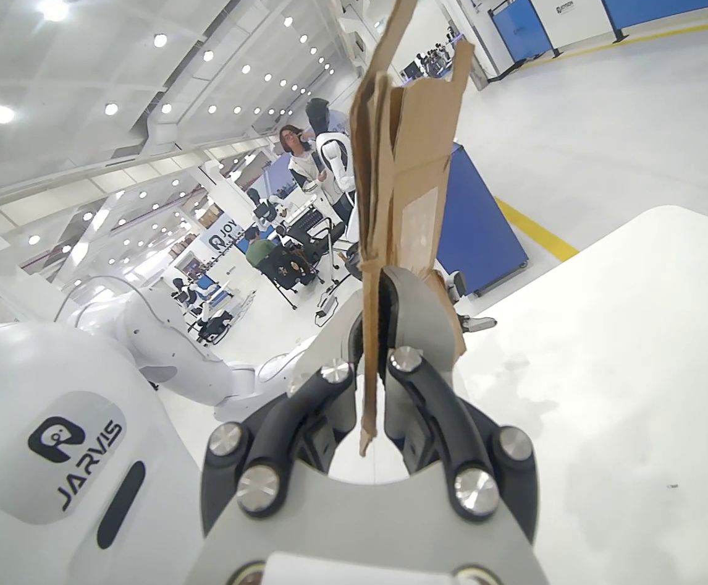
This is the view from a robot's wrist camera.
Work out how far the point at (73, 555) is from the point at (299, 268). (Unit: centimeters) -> 375.6cm.
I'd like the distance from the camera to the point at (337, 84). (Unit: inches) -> 247.6in.
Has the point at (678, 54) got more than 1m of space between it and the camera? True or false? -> True.
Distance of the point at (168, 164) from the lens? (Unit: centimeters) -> 557.0cm.
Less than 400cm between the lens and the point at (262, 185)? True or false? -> False.
